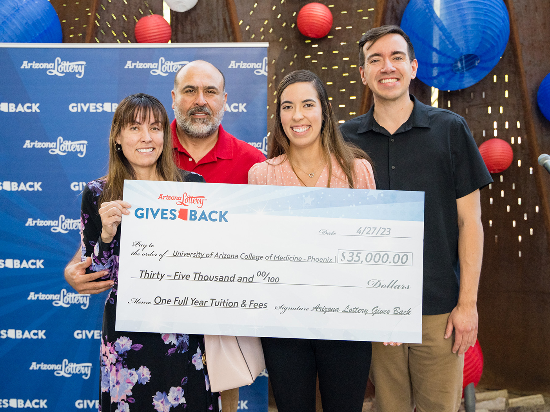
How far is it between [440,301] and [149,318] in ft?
3.85

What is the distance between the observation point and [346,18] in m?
3.16

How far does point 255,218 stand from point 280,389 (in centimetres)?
66

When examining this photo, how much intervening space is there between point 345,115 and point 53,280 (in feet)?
8.01

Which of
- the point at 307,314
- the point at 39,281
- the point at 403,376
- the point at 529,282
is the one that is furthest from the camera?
the point at 529,282

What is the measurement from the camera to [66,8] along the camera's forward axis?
11.1ft

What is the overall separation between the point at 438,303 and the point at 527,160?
6.83 ft

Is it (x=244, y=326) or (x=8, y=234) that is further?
(x=8, y=234)

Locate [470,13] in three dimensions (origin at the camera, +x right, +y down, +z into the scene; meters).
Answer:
(1.25, -1.23, 2.40)

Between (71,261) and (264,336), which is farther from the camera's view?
(71,261)

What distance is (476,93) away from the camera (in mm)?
3044

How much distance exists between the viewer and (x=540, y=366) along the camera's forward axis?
299cm

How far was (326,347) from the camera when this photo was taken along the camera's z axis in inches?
56.9

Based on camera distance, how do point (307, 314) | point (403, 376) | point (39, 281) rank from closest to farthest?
point (307, 314) → point (403, 376) → point (39, 281)

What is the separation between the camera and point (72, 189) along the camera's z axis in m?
2.43

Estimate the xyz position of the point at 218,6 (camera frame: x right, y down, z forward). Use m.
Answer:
(-0.47, -1.68, 3.25)

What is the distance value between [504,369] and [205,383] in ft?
8.99

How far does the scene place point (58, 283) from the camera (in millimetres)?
2419

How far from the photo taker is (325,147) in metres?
1.56

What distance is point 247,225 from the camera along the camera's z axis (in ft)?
4.72

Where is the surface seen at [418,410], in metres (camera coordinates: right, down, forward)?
(0.65, 0.93, 1.71)

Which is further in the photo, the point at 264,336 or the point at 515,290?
the point at 515,290

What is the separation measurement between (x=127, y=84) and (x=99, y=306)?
4.60 ft
